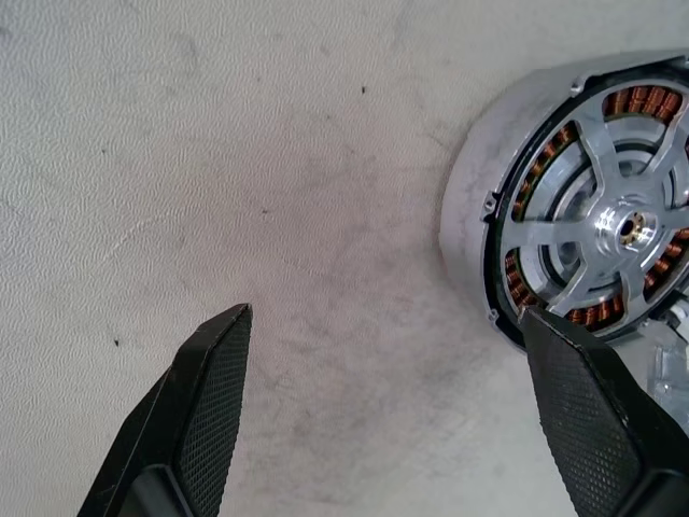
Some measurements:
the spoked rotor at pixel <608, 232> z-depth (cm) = 13
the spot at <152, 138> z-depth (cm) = 11
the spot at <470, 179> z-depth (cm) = 12
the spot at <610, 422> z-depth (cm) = 7
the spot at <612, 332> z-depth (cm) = 14
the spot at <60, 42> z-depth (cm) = 10
